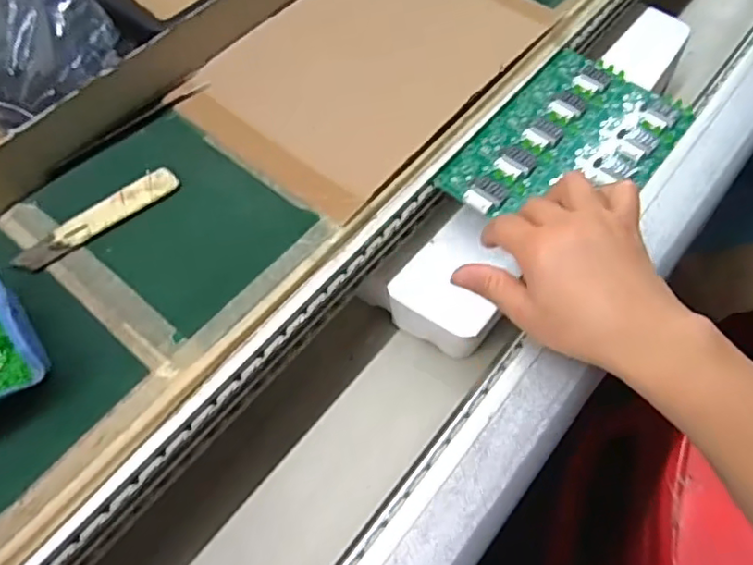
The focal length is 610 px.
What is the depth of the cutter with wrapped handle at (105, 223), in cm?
40.5
